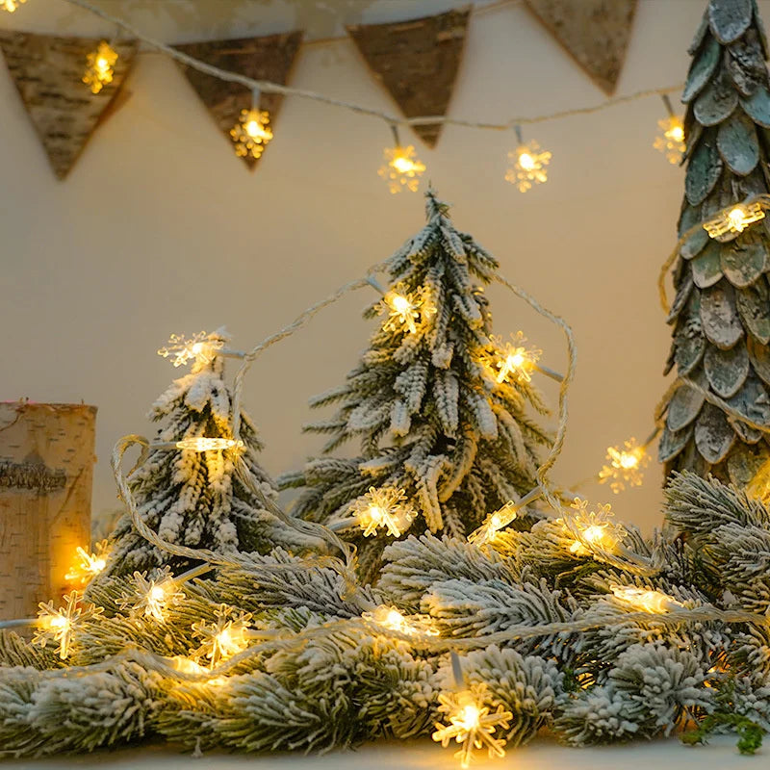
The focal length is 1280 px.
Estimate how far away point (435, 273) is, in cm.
78.0
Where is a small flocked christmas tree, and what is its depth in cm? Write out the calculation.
Location: (426, 407)
Edges: (372, 577), (470, 237)
Apparent size = sqrt((470 - 372)^2 + (577 - 237)^2) = 354 px
True size: about 21.5 cm
Distance = focal length * true size / apparent size = 1280 * 21.5 / 354 = 77.7 cm
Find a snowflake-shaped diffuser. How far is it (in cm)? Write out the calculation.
Location: (63, 622)
Edges: (37, 644), (93, 604)
Apparent size = sqrt((93 - 37)^2 + (644 - 604)^2) = 69 px
True size: about 3.5 cm
Distance = focal length * true size / apparent size = 1280 * 3.5 / 69 = 64.9 cm
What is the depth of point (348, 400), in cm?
80.5
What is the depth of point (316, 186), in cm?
107.1
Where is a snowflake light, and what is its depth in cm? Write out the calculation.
Location: (401, 622)
Edges: (363, 612), (438, 631)
Apparent size = sqrt((438 - 363)^2 + (631 - 612)^2) = 77 px
True size: about 3.8 cm
Distance = focal length * true size / apparent size = 1280 * 3.8 / 77 = 63.2 cm
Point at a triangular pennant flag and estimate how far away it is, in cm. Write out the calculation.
Location: (416, 63)
Edges: (401, 21), (435, 145)
Apparent size = sqrt((435 - 401)^2 + (145 - 21)^2) = 129 px
True size: about 10.4 cm
Distance = focal length * true size / apparent size = 1280 * 10.4 / 129 = 103.2 cm
